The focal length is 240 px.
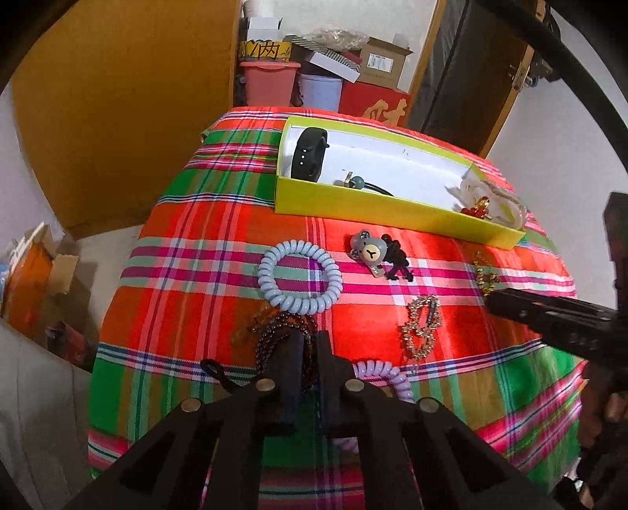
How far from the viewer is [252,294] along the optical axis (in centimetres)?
14.2

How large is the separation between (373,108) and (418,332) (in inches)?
46.89

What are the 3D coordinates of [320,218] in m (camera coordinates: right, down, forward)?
(0.007, -0.044, 0.188)

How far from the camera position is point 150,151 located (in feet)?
1.799

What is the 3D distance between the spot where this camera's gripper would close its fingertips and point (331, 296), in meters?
0.028

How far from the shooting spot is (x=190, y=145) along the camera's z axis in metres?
0.593

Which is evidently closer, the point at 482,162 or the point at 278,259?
the point at 278,259

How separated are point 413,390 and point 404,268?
0.087 meters

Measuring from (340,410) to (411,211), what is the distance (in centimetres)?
16.3

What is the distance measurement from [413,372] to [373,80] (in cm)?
119.7

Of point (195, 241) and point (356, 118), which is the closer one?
point (195, 241)

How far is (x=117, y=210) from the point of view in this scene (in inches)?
26.34

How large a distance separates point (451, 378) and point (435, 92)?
1.965 meters

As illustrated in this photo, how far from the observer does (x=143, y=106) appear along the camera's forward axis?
419 mm

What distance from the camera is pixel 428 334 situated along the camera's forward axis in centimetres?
14.4

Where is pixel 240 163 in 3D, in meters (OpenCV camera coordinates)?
(-0.072, -0.112, 0.221)

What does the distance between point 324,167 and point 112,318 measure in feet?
0.751

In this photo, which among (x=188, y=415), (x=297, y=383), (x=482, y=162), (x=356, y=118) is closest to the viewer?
(x=188, y=415)

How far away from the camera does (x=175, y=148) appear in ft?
1.901

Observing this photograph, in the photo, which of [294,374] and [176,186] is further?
[176,186]

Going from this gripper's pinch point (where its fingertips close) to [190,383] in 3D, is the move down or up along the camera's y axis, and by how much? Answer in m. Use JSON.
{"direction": "down", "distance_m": 0.023}

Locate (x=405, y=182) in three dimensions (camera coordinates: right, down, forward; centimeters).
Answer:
(10.6, -10.4, 24.6)

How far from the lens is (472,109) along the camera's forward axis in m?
1.309

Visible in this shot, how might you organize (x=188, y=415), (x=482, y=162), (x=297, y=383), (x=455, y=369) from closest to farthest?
1. (x=188, y=415)
2. (x=297, y=383)
3. (x=455, y=369)
4. (x=482, y=162)

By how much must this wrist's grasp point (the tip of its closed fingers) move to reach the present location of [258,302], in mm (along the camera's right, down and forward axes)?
(-31, -18, 9)

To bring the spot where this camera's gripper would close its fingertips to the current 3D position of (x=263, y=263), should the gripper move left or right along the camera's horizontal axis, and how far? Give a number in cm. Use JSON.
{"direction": "left", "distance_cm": 3.0}

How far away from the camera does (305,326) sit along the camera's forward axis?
134mm
